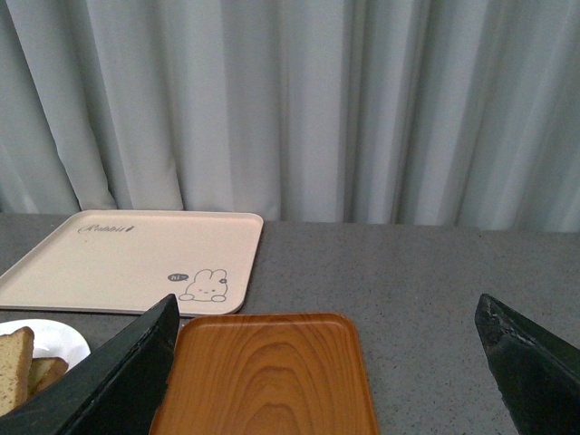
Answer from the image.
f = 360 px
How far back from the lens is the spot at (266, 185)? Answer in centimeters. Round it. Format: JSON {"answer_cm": 68}
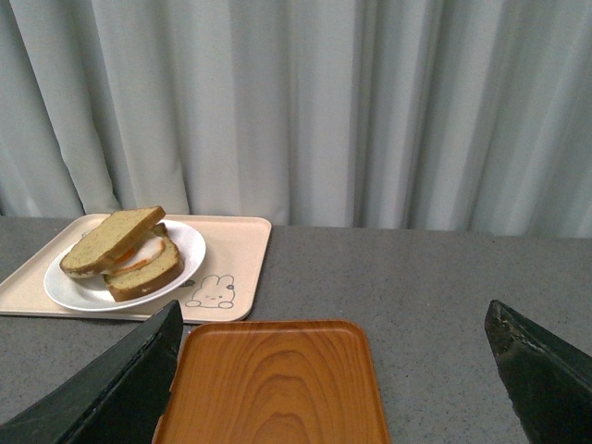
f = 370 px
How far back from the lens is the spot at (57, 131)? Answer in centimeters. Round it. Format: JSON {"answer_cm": 61}
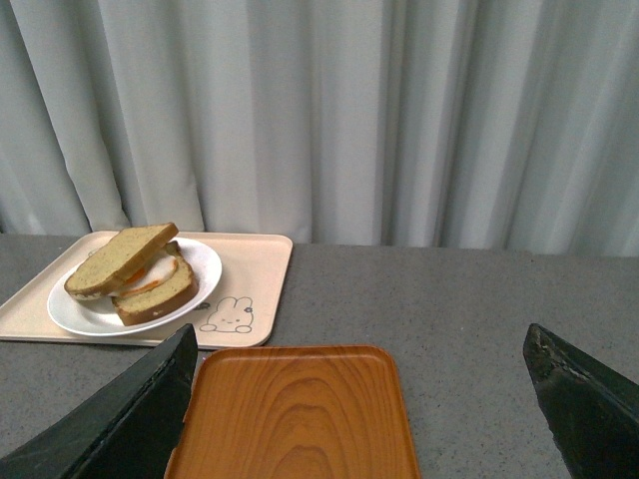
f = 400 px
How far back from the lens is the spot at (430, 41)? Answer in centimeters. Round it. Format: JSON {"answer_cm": 55}
